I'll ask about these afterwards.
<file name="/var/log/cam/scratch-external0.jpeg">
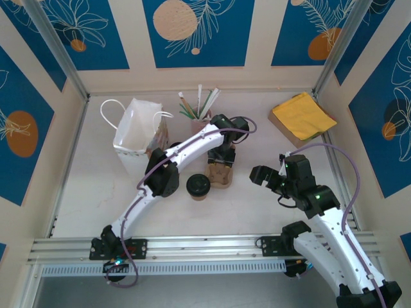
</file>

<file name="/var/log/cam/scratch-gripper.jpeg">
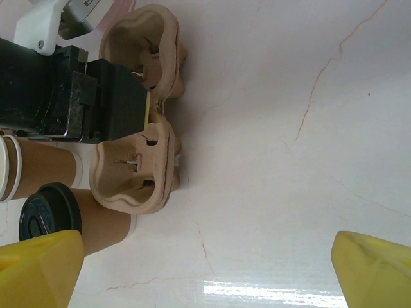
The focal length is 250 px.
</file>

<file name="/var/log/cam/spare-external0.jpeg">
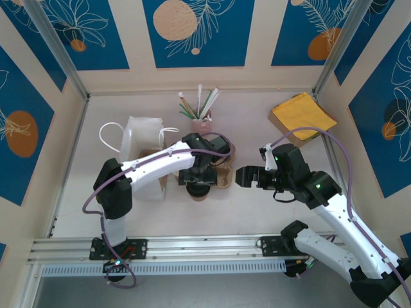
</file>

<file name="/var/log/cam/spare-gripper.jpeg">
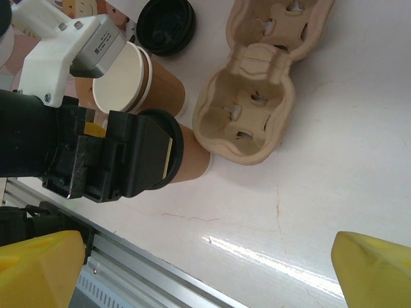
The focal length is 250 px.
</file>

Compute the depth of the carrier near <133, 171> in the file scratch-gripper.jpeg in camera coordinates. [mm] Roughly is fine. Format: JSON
{"estimate_mm": 301}

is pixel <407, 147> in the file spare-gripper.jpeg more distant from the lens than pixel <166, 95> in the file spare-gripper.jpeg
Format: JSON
{"estimate": false}

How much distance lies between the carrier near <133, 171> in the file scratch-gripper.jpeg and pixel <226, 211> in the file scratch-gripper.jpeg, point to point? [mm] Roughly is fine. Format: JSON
{"estimate_mm": 123}

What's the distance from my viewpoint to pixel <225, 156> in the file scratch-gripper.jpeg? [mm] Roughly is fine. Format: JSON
{"estimate_mm": 257}

